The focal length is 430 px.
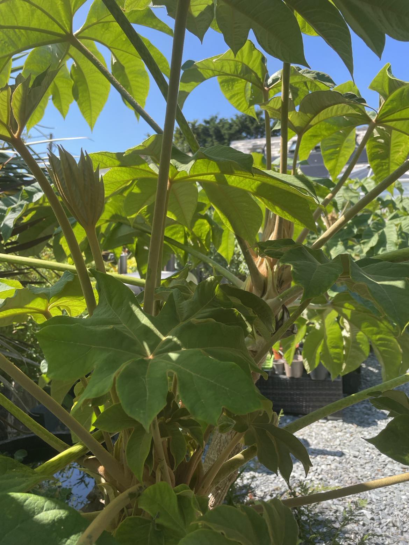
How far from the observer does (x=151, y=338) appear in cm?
43

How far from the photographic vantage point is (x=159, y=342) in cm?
43

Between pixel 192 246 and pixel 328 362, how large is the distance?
19.3 inches

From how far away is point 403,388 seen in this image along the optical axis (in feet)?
11.7

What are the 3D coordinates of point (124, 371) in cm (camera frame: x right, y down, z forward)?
(-7, 8, 36)

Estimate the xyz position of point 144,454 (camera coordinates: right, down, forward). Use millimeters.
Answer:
(-60, 184, 436)

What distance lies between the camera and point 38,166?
1.65ft

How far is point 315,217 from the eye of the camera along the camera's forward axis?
79 cm

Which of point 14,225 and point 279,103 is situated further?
point 14,225

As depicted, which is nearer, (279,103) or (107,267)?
(279,103)

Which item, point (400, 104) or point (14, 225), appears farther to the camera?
point (14, 225)

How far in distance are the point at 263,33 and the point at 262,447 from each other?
52cm

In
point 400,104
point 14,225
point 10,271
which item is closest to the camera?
point 400,104

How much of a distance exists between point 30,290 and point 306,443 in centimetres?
260

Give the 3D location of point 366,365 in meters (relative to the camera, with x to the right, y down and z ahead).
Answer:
(1.60, 0.92, 4.25)

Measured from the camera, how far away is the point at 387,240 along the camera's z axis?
2279 mm

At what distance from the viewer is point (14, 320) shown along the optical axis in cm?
68

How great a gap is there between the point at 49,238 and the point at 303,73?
80 cm

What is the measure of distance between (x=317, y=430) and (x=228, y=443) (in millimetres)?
2498

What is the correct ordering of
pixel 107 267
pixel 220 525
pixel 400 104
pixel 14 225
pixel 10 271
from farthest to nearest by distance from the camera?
pixel 107 267 → pixel 10 271 → pixel 14 225 → pixel 400 104 → pixel 220 525

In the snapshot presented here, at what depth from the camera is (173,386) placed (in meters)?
0.56

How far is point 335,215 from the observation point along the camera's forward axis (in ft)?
6.86

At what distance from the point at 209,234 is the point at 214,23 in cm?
49
